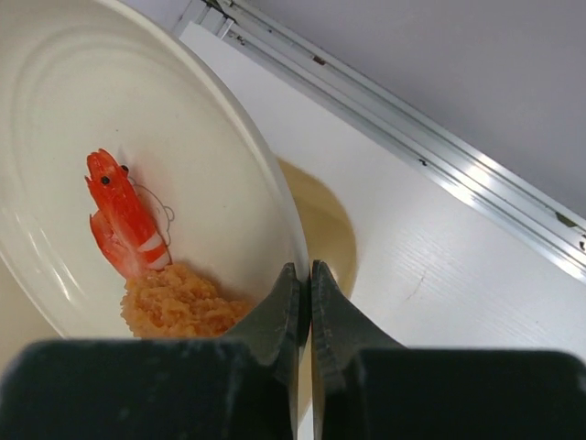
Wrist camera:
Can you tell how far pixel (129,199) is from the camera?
About 17.2 cm
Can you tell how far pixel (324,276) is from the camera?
About 12.4 cm
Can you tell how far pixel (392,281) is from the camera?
About 44.5 cm
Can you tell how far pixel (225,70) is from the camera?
About 50.9 cm
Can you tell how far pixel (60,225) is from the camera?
About 20.9 cm
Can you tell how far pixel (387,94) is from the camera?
About 45.5 cm
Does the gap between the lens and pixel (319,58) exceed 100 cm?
No
